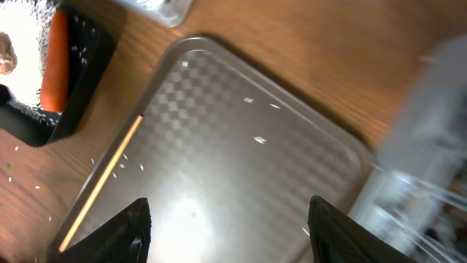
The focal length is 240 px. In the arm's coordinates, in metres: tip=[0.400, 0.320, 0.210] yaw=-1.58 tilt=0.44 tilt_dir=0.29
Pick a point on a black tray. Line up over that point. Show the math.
Black tray: at (38, 134)
Where the gripper would land: (254, 155)
Gap right in the image ~ -0.303 m
Gap up in the image ~ 0.024 m
Image right, in the arm's axes = (cos(yaw), sin(yaw)) = (cos(-1.58), sin(-1.58)) = (-0.009, -1.000)
Image up, in the arm's axes = (-sin(yaw), cos(yaw)) = (1.000, -0.009)
Move = gap right * image right + gap up * image up = -0.303 * (-0.009, -1.000) + 0.024 * (1.000, -0.009) = (0.027, 0.303) m
Goal = tip + move = (0.400, 0.320) + (0.027, 0.303) = (0.427, 0.623) m
Distance to move = sqrt(0.027**2 + 0.303**2) = 0.304 m
Lined up before moving (within 0.02 m)? 0.304 >= 0.02, so no
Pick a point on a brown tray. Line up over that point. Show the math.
Brown tray: at (229, 153)
Where the gripper would land: (254, 155)
Gap right in the image ~ -0.032 m
Gap up in the image ~ 0.002 m
Image right, in the arm's axes = (cos(yaw), sin(yaw)) = (cos(-1.58), sin(-1.58)) = (-0.009, -1.000)
Image up, in the arm's axes = (-sin(yaw), cos(yaw)) = (1.000, -0.009)
Move = gap right * image right + gap up * image up = -0.032 * (-0.009, -1.000) + 0.002 * (1.000, -0.009) = (0.002, 0.032) m
Goal = tip + move = (0.400, 0.320) + (0.002, 0.032) = (0.402, 0.352) m
Distance to move = sqrt(0.002**2 + 0.032**2) = 0.032 m
Lined up before moving (within 0.02 m)? 0.032 >= 0.02, so no
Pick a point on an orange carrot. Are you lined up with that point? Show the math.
Orange carrot: at (54, 90)
Where the gripper would land: (254, 155)
Gap right in the image ~ -0.264 m
Gap up in the image ~ 0.083 m
Image right, in the arm's axes = (cos(yaw), sin(yaw)) = (cos(-1.58), sin(-1.58)) = (-0.009, -1.000)
Image up, in the arm's axes = (-sin(yaw), cos(yaw)) = (1.000, -0.009)
Move = gap right * image right + gap up * image up = -0.264 * (-0.009, -1.000) + 0.083 * (1.000, -0.009) = (0.085, 0.263) m
Goal = tip + move = (0.400, 0.320) + (0.085, 0.263) = (0.485, 0.583) m
Distance to move = sqrt(0.085**2 + 0.263**2) = 0.276 m
Lined up (within 0.02 m)? 0.276 >= 0.02, so no
